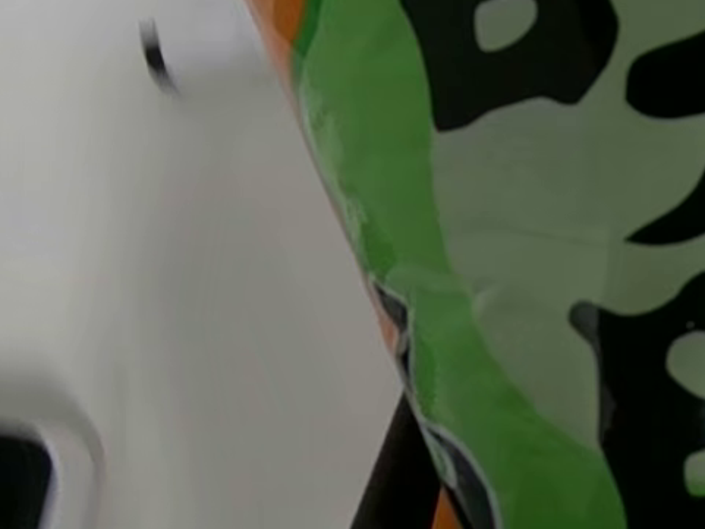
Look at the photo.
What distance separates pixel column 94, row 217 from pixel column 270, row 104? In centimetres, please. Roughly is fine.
6 cm
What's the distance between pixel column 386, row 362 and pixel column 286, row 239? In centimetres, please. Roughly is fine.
4 cm
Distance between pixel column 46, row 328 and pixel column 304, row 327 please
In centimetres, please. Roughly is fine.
7 cm
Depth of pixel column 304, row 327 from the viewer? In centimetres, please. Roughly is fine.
25 cm
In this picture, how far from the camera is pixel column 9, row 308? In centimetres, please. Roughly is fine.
27 cm
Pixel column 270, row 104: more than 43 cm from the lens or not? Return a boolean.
false
